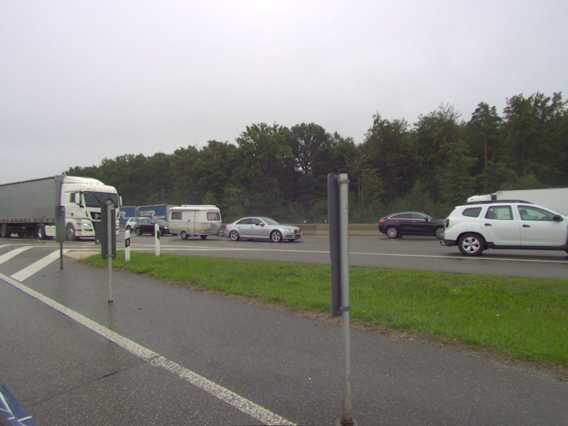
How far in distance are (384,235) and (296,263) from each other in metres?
15.8

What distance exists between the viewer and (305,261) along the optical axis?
9433mm

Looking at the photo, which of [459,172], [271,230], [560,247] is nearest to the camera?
[560,247]

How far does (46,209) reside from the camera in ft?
74.2

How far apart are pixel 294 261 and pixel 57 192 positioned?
19.6 meters

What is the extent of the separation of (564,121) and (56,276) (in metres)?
91.2

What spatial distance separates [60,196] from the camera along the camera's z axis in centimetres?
2174

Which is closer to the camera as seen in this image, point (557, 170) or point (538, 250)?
point (538, 250)

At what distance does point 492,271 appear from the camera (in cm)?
708

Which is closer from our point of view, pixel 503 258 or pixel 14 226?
pixel 503 258

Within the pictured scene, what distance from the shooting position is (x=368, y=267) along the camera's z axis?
7855 millimetres

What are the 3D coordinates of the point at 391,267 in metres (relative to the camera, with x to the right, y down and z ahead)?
(2.33, 1.15, 7.69)

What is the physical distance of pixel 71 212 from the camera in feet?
69.8

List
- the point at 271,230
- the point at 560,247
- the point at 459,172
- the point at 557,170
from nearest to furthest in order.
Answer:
1. the point at 560,247
2. the point at 271,230
3. the point at 459,172
4. the point at 557,170

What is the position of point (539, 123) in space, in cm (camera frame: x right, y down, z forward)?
(5130, -1754, 7225)

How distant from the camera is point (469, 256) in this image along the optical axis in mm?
10444

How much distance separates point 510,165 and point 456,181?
683 inches

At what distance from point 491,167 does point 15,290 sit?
7590cm

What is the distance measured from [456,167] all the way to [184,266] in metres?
67.6

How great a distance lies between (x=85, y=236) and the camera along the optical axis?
21.9 m

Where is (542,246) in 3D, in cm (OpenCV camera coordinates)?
(690, 87, 961)

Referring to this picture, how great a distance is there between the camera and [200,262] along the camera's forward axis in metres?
9.71

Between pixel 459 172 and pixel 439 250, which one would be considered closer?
pixel 439 250
